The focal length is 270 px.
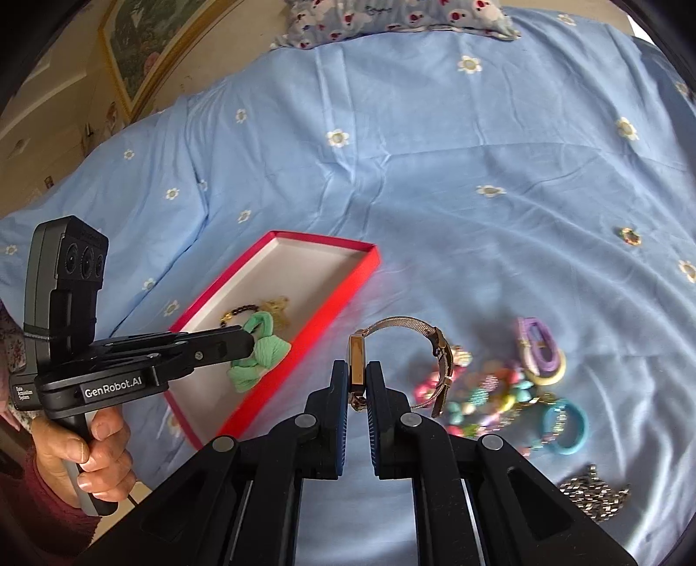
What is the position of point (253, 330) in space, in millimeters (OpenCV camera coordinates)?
(-70, 22, 177)

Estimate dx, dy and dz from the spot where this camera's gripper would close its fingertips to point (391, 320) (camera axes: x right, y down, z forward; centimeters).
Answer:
(2.1, -2.4, 2.4)

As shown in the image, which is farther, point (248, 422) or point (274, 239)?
point (274, 239)

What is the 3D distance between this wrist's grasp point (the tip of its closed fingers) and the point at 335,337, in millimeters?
133

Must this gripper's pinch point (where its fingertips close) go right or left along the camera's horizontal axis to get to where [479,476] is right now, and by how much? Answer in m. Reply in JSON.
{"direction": "right", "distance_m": 0.036}

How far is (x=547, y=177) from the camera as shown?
12.06 inches

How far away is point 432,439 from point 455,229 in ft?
0.90

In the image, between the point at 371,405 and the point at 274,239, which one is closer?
the point at 371,405

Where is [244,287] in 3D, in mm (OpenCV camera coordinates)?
(-165, -17, 381)

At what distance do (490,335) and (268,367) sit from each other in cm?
17.5

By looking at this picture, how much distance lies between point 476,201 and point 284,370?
332 mm

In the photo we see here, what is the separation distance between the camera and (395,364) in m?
0.21

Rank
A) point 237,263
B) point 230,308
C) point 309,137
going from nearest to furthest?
point 230,308
point 237,263
point 309,137

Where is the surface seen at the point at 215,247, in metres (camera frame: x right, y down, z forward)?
(-0.346, -0.127, 0.602)

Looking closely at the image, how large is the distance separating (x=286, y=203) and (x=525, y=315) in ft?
1.80

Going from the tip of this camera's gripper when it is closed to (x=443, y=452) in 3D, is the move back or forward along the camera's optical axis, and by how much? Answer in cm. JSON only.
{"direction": "back", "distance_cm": 6.6}

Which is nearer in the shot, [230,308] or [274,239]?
[230,308]

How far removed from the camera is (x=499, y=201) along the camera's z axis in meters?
0.32

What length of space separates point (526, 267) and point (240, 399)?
31.5 cm

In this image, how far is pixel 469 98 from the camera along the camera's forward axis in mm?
365

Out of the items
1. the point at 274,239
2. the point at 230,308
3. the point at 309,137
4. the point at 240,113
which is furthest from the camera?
the point at 240,113

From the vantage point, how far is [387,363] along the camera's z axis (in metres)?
0.22

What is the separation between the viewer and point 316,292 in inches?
12.58

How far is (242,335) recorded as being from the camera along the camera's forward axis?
6.44 inches

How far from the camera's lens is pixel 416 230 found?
1.107 ft

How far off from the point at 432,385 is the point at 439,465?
0.419ft

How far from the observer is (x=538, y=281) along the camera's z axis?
0.21 m
